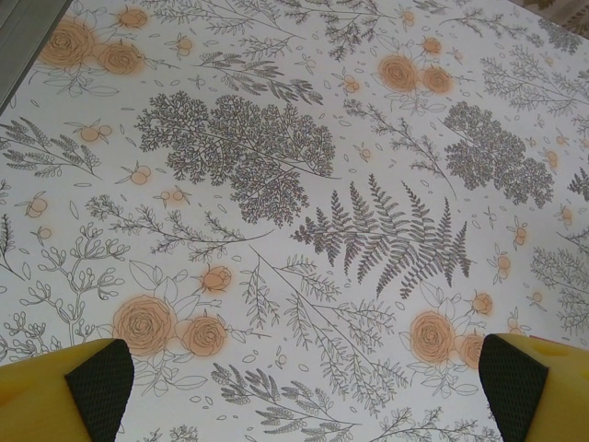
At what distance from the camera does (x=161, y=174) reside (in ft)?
0.869

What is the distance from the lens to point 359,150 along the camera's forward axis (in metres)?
0.309

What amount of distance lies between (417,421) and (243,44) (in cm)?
33.4

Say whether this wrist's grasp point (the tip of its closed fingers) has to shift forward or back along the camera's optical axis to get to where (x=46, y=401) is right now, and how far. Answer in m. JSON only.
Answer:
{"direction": "back", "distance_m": 0.030}

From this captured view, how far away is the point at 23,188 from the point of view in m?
0.241

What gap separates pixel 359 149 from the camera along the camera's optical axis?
1.014 feet

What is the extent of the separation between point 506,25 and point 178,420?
487 mm

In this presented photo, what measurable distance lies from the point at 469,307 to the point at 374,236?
101 mm

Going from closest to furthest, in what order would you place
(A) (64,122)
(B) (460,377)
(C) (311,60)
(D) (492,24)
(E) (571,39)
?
(A) (64,122)
(B) (460,377)
(C) (311,60)
(D) (492,24)
(E) (571,39)

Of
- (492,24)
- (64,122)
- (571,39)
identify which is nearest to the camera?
(64,122)

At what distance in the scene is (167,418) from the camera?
0.229 meters

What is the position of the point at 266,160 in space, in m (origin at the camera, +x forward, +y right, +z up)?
(0.287, -0.025, 0.049)

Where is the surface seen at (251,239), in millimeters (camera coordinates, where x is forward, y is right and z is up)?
(269, -34, -14)

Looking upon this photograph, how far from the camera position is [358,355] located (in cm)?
26.7

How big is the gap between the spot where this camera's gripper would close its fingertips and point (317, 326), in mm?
178

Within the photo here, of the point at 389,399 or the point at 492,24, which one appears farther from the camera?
the point at 492,24

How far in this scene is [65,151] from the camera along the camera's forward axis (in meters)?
0.253

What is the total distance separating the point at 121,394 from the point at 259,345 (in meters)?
0.171

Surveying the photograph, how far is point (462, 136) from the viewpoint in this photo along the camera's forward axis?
13.34 inches

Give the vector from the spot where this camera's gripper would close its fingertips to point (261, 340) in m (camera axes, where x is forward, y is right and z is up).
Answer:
(0.160, -0.027, -0.050)

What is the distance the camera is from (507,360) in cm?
8.1

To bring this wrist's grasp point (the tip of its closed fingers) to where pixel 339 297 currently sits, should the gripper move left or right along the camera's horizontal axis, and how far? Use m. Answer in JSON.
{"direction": "right", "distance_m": 0.030}

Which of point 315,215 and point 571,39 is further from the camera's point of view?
point 571,39

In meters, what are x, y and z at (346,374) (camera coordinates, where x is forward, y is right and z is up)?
(0.262, 0.036, -0.112)

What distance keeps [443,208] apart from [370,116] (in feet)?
0.341

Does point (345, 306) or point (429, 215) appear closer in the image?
point (345, 306)

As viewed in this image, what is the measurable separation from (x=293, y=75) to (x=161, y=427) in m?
0.285
